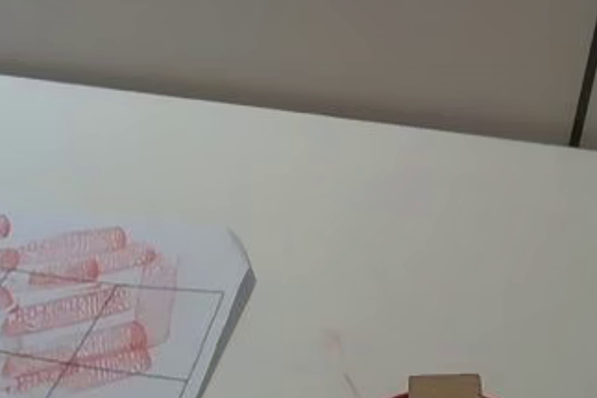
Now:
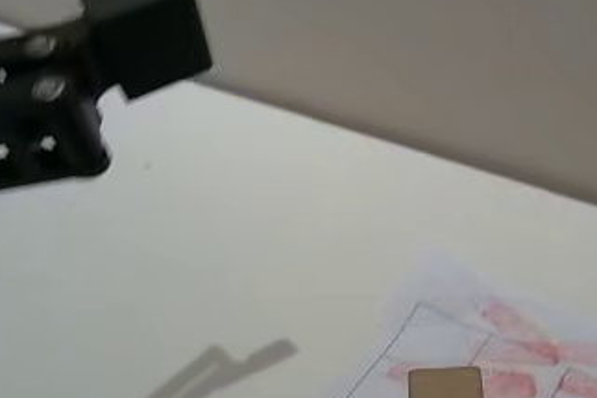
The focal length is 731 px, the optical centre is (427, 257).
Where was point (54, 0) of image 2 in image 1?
out of view
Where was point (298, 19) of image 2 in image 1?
out of view
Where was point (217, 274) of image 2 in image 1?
out of view
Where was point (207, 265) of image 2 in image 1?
out of view
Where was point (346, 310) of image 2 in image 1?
out of view
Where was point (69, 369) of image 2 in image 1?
out of view
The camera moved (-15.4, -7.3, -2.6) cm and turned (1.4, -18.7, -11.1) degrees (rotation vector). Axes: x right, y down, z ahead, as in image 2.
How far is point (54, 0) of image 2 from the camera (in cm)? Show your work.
In image 1: out of view, so can't triangulate
Depth by eye: about 53.8 cm
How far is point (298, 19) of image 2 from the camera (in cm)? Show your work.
In image 1: out of view, so can't triangulate
Depth by eye: about 43.6 cm
